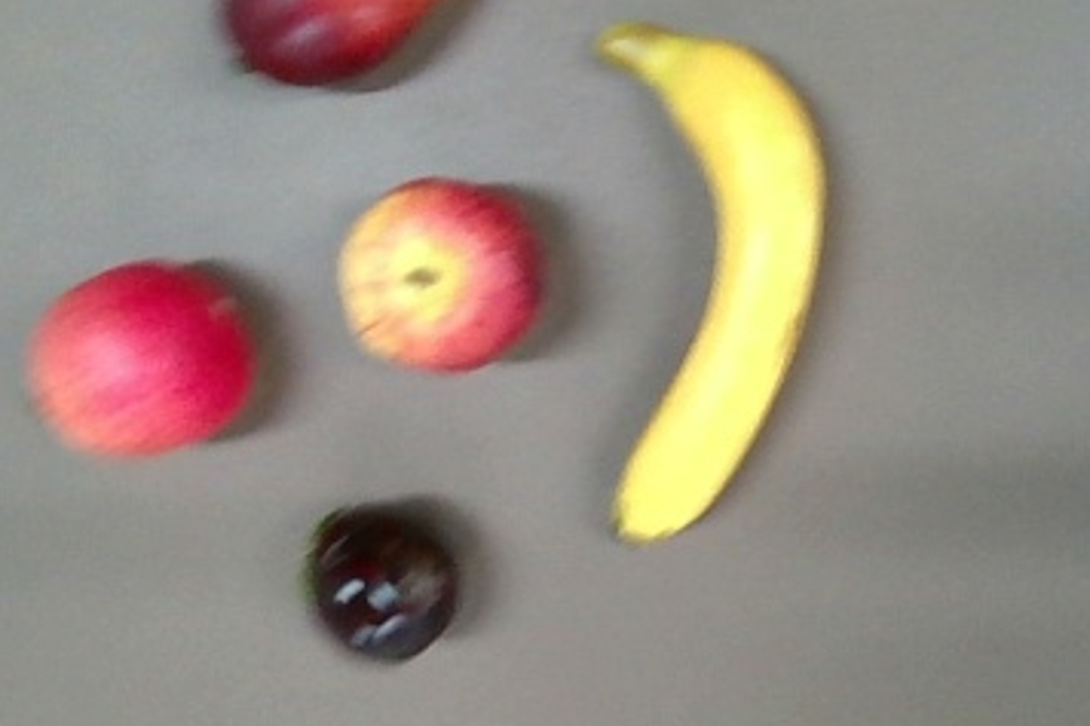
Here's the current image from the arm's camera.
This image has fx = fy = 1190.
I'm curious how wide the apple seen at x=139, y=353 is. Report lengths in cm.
Approximately 8.2 cm.
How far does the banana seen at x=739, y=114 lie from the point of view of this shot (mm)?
Approximately 409 mm.
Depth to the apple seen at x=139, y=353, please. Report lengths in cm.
Approximately 42.9 cm.
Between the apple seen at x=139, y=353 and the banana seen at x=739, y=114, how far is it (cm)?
Approximately 23.0 cm.
